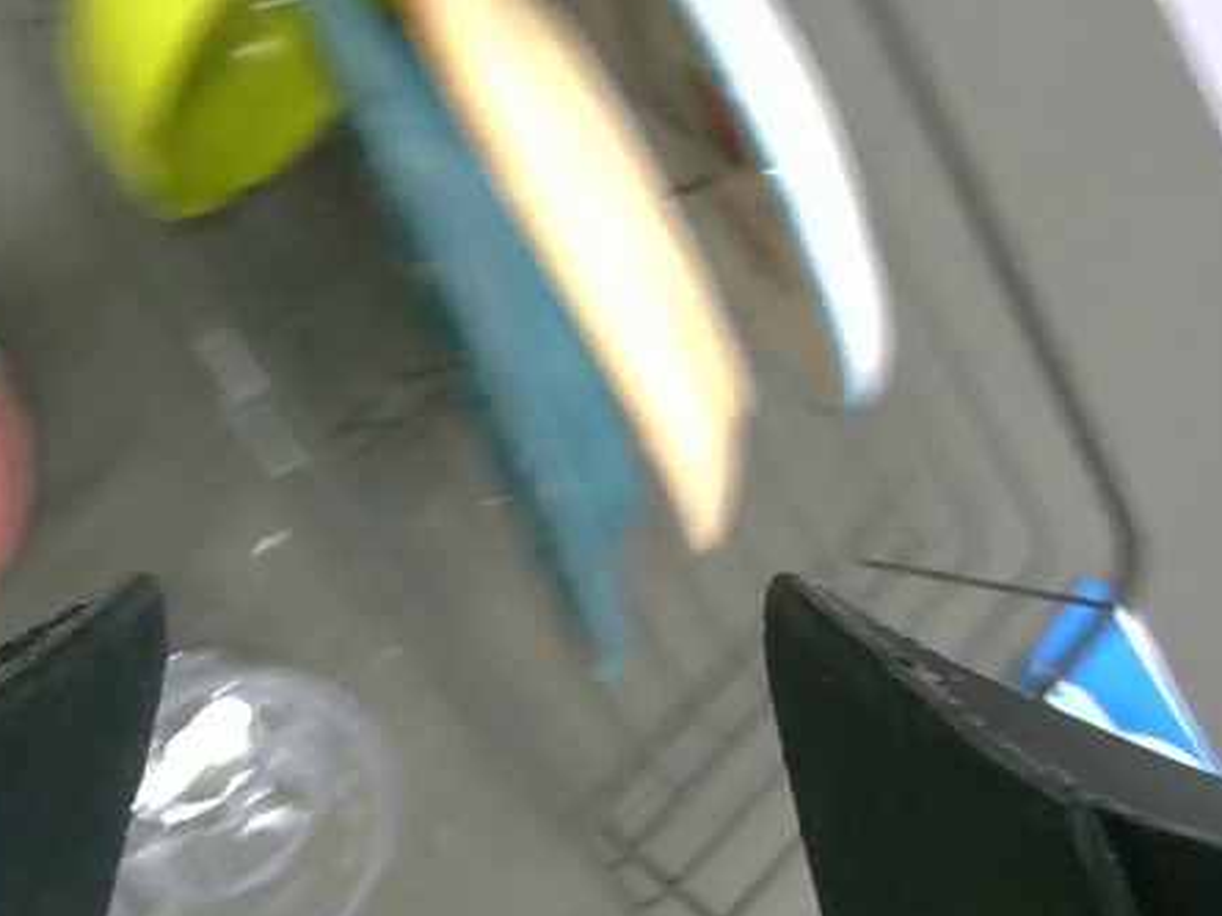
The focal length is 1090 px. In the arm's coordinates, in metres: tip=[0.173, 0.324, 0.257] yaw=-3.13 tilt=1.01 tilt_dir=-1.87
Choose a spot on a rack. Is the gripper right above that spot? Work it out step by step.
Rack: pixel (953, 506)
Going straight down, the gripper lands at: (160, 547)
Gap right in the picture ~ 0.378 m
Gap up in the picture ~ 0.018 m
Picture right, in the arm's axes = (cos(yaw), sin(yaw)) = (cos(-3.13), sin(-3.13)) = (-1.000, -0.012)
Picture up, in the arm's axes = (-sin(yaw), cos(yaw)) = (0.012, -1.000)
Move = gap right * picture right + gap up * picture up = 0.378 * (-1.000, -0.012) + 0.018 * (0.012, -1.000) = (-0.378, -0.023) m
Goal = tip + move = (0.173, 0.324) + (-0.378, -0.023) = (-0.205, 0.301) m
Length of the move = sqrt((-0.378)**2 + (-0.023)**2) = 0.379 m
Lined up (within 0.02 m)? 0.379 >= 0.02, so no
